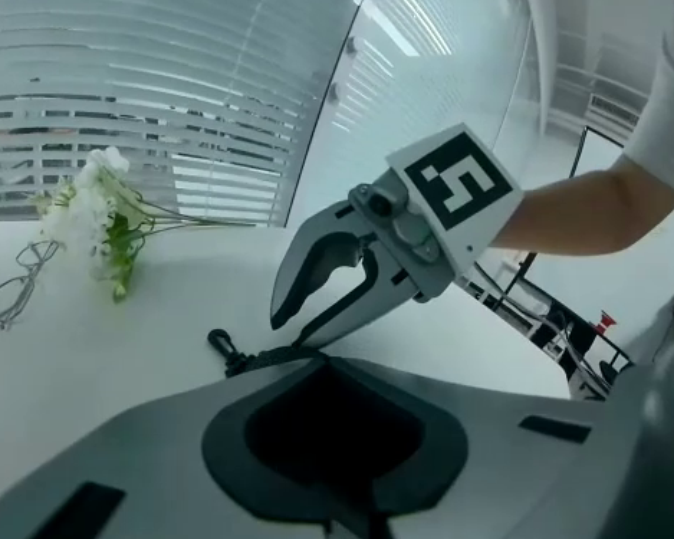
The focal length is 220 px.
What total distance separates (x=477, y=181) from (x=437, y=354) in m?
0.285

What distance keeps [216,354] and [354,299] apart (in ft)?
0.471

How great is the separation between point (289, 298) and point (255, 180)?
12.44 inches

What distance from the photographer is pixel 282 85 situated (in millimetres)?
292

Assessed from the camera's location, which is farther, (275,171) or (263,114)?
(275,171)

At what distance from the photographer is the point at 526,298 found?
2.238 m

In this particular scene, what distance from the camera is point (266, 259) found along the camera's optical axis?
35.2cm

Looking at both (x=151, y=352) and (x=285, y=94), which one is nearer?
(x=151, y=352)

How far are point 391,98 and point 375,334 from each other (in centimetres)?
52.4

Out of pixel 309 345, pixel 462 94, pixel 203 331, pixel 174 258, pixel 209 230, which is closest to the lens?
pixel 309 345

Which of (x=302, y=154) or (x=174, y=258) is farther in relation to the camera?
(x=302, y=154)

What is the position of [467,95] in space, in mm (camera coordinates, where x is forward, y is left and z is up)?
(611, -503, 646)

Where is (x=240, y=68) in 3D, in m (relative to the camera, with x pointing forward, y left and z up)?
(0.238, 0.146, 0.310)

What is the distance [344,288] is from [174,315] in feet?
0.822

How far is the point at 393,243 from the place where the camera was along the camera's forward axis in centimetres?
14.0

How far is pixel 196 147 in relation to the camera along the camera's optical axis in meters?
0.275

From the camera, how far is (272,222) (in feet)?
1.485

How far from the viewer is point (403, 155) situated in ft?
0.400

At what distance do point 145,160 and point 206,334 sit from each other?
0.280 m

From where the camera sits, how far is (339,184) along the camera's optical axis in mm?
489

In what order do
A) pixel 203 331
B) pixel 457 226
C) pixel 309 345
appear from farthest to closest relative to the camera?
pixel 203 331 > pixel 309 345 > pixel 457 226

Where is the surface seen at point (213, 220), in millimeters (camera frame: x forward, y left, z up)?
(373, 237, 93)

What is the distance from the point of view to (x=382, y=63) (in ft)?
1.180
